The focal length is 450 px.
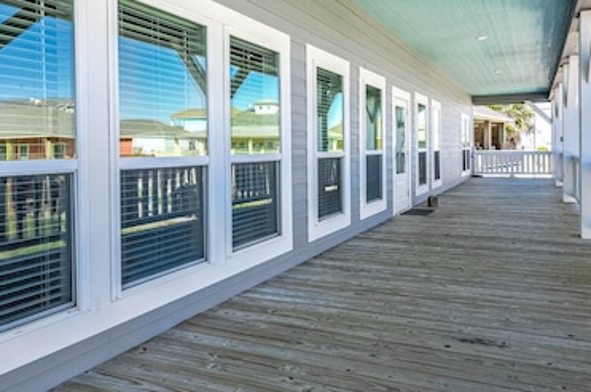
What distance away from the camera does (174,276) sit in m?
2.83

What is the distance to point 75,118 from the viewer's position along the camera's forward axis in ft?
7.25

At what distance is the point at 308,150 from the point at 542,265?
91.3 inches

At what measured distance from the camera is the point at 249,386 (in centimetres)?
213

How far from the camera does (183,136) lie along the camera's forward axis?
9.48ft

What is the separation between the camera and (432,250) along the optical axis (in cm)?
454

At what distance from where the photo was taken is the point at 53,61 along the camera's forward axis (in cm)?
215

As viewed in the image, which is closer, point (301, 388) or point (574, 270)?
point (301, 388)

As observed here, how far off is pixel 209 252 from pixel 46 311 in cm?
106

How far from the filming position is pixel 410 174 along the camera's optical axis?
24.2ft

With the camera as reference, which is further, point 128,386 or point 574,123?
point 574,123

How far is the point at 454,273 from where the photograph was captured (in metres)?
3.75

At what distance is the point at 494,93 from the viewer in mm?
13376

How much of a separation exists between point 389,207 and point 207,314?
3.94m

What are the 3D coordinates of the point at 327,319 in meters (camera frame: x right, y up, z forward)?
(0.21, -0.75, 2.87)

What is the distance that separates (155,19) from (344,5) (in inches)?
109

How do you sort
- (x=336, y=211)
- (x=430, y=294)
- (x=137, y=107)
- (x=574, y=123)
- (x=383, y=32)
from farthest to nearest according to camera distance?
(x=574, y=123) > (x=383, y=32) > (x=336, y=211) > (x=430, y=294) > (x=137, y=107)

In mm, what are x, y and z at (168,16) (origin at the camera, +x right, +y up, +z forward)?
(-760, 1083, 2720)

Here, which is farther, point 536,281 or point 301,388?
point 536,281

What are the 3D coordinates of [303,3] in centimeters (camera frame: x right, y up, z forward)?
(8, 177, 403)

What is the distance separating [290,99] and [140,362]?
2333 mm

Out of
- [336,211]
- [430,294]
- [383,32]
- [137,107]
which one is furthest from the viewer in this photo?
[383,32]

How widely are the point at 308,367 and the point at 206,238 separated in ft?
3.89
